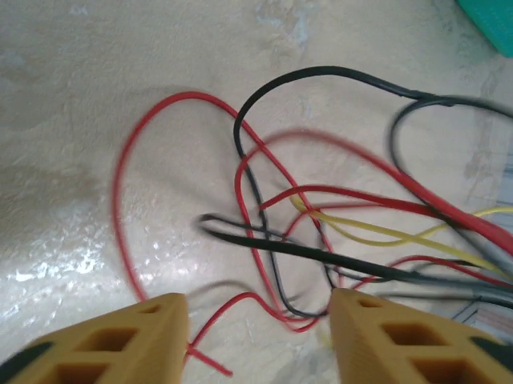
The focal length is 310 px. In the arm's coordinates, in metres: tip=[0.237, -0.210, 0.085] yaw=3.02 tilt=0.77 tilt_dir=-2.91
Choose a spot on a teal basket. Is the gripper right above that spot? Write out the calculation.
Teal basket: pixel (492, 15)
Going straight down, the gripper lands at: (154, 239)
Error right in the image ≈ 0.329 m
Error up in the image ≈ 0.156 m
Image right, in the arm's axes = (cos(yaw), sin(yaw)) = (cos(3.02), sin(3.02)) = (-0.993, 0.121)
Image up, in the arm's axes = (-sin(yaw), cos(yaw)) = (-0.121, -0.993)
Move = error right × image right + error up × image up = 0.329 × (-0.993, 0.121) + 0.156 × (-0.121, -0.993) = (-0.346, -0.115) m
Goal = tip + move = (0.237, -0.210) + (-0.346, -0.115) = (-0.109, -0.325) m
Length of the move = √((-0.346)² + (-0.115)²) = 0.365 m
Lined up (within 0.02 m)? 0.365 ≥ 0.02, so no
